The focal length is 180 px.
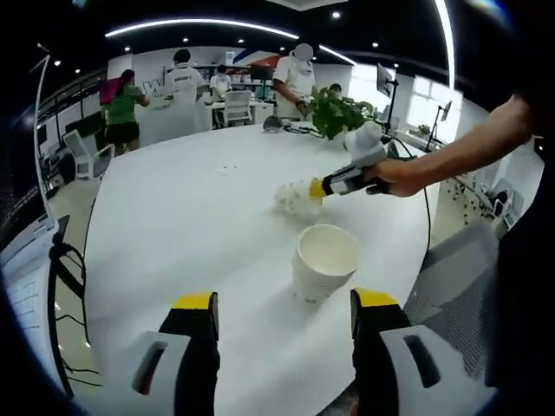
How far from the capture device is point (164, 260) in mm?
271

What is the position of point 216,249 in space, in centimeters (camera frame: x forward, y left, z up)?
(31.1, 11.8, -7.5)

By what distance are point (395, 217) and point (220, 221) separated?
446 millimetres

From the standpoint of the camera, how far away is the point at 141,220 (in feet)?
1.112

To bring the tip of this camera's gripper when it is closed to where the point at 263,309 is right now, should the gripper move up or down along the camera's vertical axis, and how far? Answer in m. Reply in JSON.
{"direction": "down", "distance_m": 0.094}

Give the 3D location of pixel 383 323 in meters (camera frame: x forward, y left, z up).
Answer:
(0.062, -0.047, -0.053)

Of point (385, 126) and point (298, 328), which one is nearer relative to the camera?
point (298, 328)

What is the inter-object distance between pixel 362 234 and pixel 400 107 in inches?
229.29

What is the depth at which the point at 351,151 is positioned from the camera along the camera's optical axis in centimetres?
30.0

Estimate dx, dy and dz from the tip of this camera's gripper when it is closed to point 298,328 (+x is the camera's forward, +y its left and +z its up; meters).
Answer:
(0.085, -0.026, -0.115)

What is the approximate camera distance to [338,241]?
208mm

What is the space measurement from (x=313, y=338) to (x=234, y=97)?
3106 mm

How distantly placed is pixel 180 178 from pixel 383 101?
5917 mm

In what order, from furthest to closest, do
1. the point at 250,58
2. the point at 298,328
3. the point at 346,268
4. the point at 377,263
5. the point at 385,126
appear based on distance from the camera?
1. the point at 250,58
2. the point at 385,126
3. the point at 377,263
4. the point at 298,328
5. the point at 346,268

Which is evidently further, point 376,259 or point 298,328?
point 376,259

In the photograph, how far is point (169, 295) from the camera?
0.221 metres

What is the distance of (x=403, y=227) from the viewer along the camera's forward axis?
40.1 centimetres

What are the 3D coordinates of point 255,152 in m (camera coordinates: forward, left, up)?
(0.714, 0.106, 0.224)

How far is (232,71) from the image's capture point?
4144 millimetres

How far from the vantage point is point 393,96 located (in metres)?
1.620

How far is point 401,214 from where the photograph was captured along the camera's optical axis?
1.470ft

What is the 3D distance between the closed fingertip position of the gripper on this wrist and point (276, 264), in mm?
179

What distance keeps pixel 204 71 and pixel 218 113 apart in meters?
2.590

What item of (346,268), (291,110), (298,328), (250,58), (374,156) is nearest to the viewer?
(346,268)

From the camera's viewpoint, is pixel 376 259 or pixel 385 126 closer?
pixel 376 259

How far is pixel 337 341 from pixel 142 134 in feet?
3.808

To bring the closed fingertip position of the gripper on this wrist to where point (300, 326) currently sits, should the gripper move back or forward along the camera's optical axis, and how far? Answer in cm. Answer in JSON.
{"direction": "forward", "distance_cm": 8.8}
